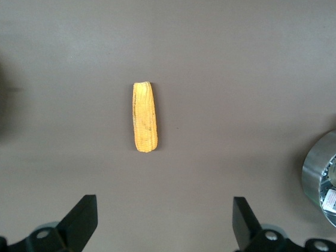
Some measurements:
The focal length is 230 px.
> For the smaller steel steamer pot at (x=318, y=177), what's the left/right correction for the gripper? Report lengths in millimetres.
304 mm to the right
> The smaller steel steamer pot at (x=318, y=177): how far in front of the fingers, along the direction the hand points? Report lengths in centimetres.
31.3 cm
